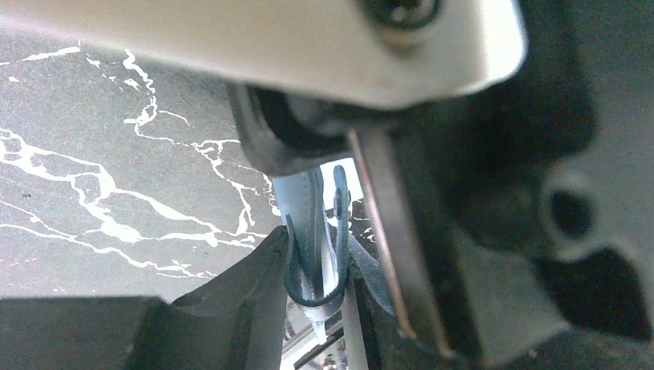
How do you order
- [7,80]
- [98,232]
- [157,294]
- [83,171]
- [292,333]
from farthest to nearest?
1. [292,333]
2. [157,294]
3. [98,232]
4. [83,171]
5. [7,80]

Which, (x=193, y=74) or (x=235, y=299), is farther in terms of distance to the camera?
(x=193, y=74)

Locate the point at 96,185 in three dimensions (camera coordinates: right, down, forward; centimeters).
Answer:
(-11.0, 0.0, 16.1)

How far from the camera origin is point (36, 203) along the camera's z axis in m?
0.158

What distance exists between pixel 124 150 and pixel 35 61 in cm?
4.5

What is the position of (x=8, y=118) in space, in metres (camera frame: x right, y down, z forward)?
(-0.124, -0.026, 0.130)

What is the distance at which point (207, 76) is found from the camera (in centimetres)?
14.1

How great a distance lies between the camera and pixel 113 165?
156 millimetres

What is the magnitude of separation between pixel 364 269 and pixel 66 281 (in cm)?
19.9

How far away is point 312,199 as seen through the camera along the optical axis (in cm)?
11.7

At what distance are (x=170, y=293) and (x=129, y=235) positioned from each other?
65 millimetres

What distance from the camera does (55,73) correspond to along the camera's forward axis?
125 millimetres

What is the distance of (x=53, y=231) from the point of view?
172 millimetres

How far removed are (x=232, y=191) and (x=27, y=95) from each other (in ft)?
0.306

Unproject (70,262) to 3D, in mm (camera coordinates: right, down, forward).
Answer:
(-145, 44, 189)

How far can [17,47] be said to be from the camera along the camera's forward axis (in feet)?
0.381

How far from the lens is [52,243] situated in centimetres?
17.7

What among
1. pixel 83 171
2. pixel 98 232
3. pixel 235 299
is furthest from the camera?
pixel 98 232

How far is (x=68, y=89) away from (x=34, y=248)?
101mm

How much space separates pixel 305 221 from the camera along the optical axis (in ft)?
0.385

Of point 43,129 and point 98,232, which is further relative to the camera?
point 98,232

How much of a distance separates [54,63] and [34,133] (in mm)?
34

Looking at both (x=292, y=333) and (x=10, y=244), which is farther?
(x=292, y=333)
